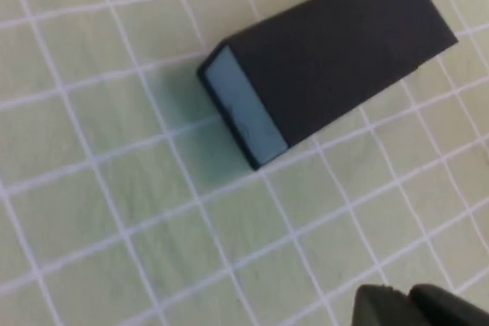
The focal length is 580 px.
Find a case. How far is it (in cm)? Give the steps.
Location: (328, 60)
Opposite edges: (293, 7), (356, 106)
Apparent size = √((356 − 293)² + (106 − 7)²) = 117 px
Real size ≈ 6.7 cm
Depth = focal length × real size / apparent size = 580 × 6.7 / 117 = 33.2 cm
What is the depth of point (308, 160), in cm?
35.9
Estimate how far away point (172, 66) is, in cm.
33.9
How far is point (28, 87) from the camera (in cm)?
30.0
